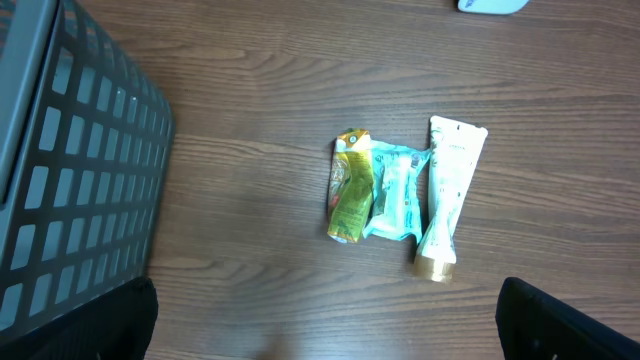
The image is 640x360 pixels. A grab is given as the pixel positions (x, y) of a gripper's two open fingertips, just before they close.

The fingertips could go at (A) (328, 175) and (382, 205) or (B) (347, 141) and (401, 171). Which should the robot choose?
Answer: A

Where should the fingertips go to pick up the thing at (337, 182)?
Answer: [[324, 182], [385, 186]]

